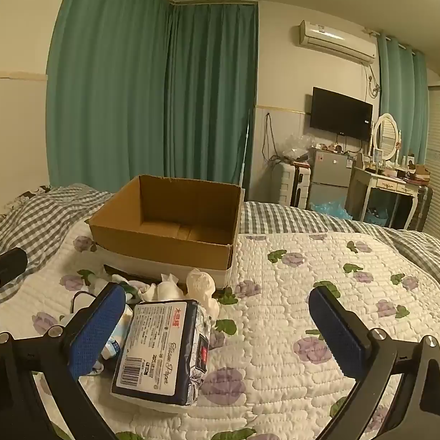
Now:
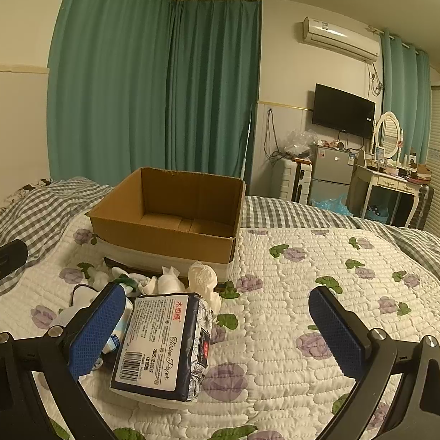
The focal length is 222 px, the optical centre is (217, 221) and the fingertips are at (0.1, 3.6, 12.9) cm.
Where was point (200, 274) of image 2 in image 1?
[198, 281]
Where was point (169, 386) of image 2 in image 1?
[168, 390]
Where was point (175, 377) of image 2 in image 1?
[175, 381]
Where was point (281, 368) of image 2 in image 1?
[279, 372]
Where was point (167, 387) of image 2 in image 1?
[167, 392]
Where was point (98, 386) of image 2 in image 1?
[99, 391]
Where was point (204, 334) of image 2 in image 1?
[202, 340]
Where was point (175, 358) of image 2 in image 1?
[174, 363]
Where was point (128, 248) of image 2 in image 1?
[128, 256]
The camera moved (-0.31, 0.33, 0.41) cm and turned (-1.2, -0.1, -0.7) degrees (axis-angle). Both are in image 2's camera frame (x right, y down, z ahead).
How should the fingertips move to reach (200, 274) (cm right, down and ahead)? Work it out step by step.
In image 1: (198, 281)
Lens distortion: small
Corrected for the turn = (198, 281) rotated by (1.2, 0.1, 0.7) degrees = (198, 276)
Parallax in x = 198 - 200 = -2 px, too small to triangulate
Estimated depth ~ 24.9 cm
Right of the camera ~ -2.0 cm
Down from the camera ~ 6.1 cm
Offset = (right, down, depth) - fingertips = (-2.0, 6.1, 24.9) - (0.1, 3.6, 12.9) = (-2.1, 2.5, 12.0) cm
Between the fingers? no
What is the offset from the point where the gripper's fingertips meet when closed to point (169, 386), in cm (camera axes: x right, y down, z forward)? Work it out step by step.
In image 1: (168, 390)
Lens distortion: too large to triangulate
Estimated depth ~ 14.0 cm
Right of the camera ~ -3.9 cm
Down from the camera ~ 13.4 cm
Offset = (right, down, depth) - fingertips = (-3.9, 13.4, 14.0) - (0.1, 3.6, 12.9) = (-4.0, 9.8, 1.1) cm
Between the fingers? no
